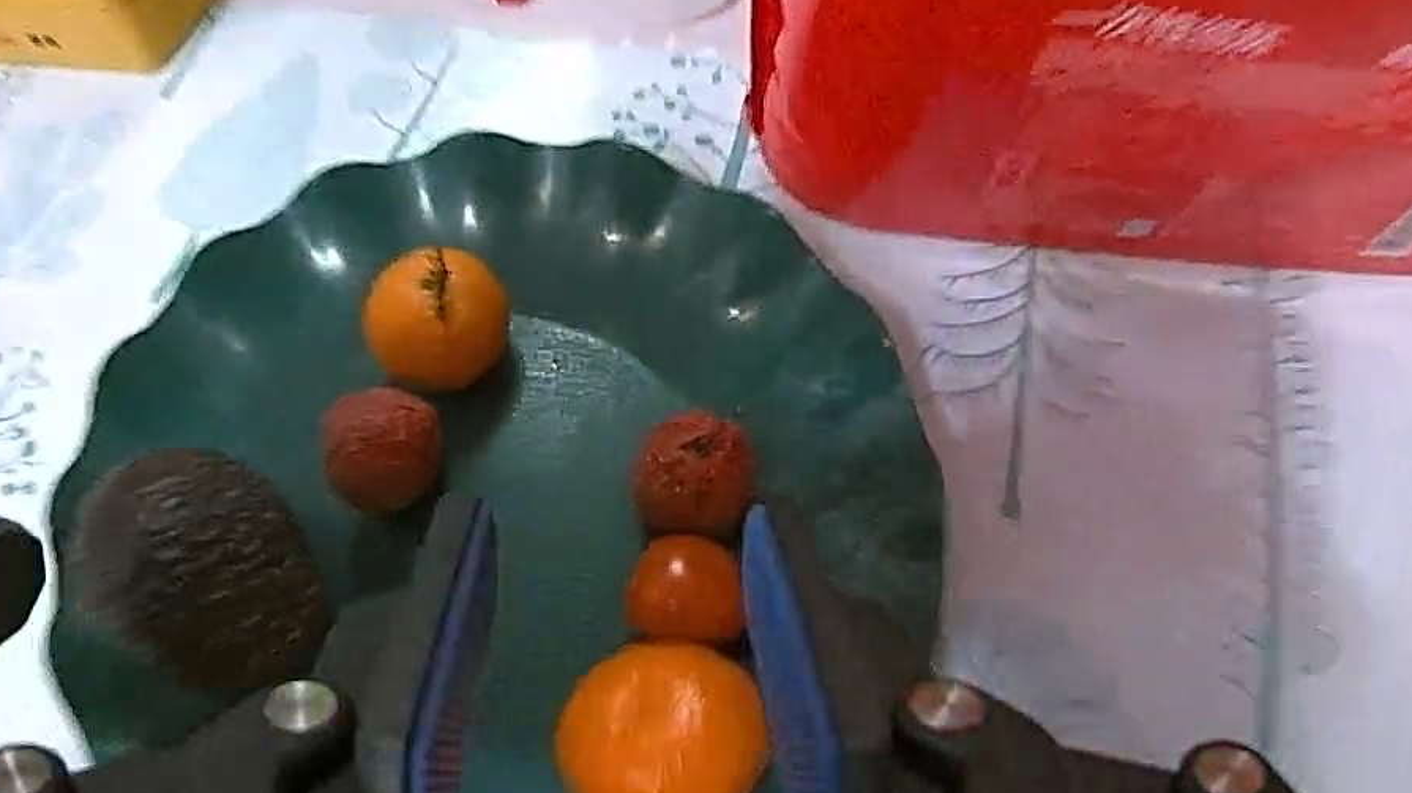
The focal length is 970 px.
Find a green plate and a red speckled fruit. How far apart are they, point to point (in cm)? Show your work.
Green plate: at (661, 292), depth ≈ 26.9 cm
Red speckled fruit: at (381, 435), depth ≈ 23.1 cm
Gap across the image ≈ 7.9 cm
Depth gap = 26.9 − 23.1 = 3.8 cm
Distance = √(gap across the image² + depth gap²) = √(7.9² + 3.8²) = 8.8 cm
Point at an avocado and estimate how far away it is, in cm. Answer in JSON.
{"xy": [188, 563], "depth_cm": 19.6}
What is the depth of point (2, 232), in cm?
33.0
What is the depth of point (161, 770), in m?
0.068
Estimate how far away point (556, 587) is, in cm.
23.3
